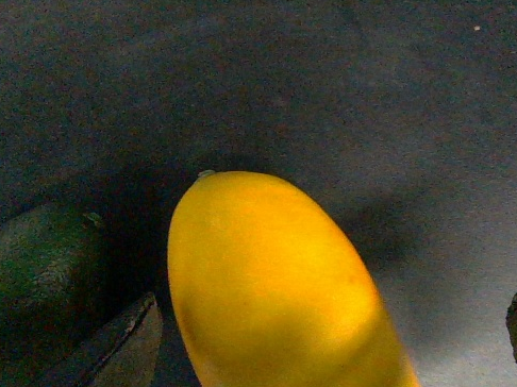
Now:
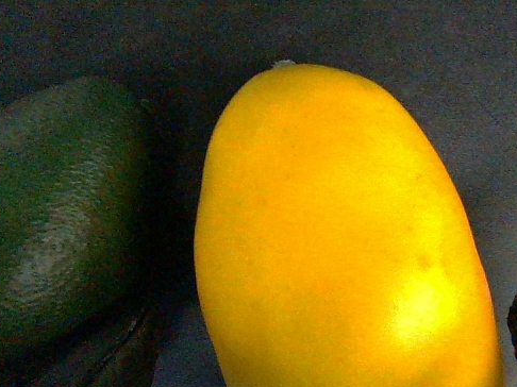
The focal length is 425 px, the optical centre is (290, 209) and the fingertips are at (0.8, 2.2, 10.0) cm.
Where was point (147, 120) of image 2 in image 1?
[96, 228]
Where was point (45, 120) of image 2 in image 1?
[13, 242]
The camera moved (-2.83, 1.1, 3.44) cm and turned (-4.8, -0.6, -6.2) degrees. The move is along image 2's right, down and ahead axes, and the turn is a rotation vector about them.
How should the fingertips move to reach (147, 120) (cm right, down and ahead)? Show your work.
Same point in image 1: (96, 228)
Lens distortion: small
Corrected for the turn = (96, 228) rotated by (4.8, 0.6, 6.2) degrees = (102, 172)
Disparity in y = 172 - 120 = 52 px
Pixels from centre = 172 - 209 = -37 px
Depth = (focal length · move down - pixels from centre · move ahead) / disparity = (425 · 1.1 - (-37) · 3.44) / 52 = (467.5 - (-127.28)) / 52 = 594.78 / 52 = 11.4 cm
Right of the camera = (x - centre x) · depth / focal length = (147 - 290) · 11.4 / 425 = -3.8 cm
Down from the camera = (y - centre y) · depth / focal length = (120 - 209) · 11.4 / 425 = -2.4 cm
From the fingertips = (right, down, depth) - fingertips = (-3.8, -2.4, 11.4) - (0.8, 2.2, 10.0) = (-4.6, -4.6, 1.4) cm
If I closed now, would that point be between the fingertips? no
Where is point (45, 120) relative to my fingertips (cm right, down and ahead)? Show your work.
Same point in image 1: (13, 242)
Lens distortion: small
Corrected for the turn = (13, 242) rotated by (4.8, 0.6, 6.2) degrees = (19, 177)
Disparity in y = 177 - 120 = 57 px
Pixels from centre = 177 - 209 = -32 px
Depth = (focal length · move down - pixels from centre · move ahead) / disparity = (425 · 1.1 - (-32) · 3.44) / 57 = (467.5 - (-110.08)) / 57 = 577.58 / 57 = 10.1 cm
Right of the camera = (x - centre x) · depth / focal length = (45 - 290) · 10.1 / 425 = -5.8 cm
Down from the camera = (y - centre y) · depth / focal length = (120 - 209) · 10.1 / 425 = -2.1 cm
From the fingertips = (right, down, depth) - fingertips = (-5.8, -2.1, 10.1) - (0.8, 2.2, 10.0) = (-6.6, -4.3, 0.1) cm
If I closed now, would that point be between the fingertips? no
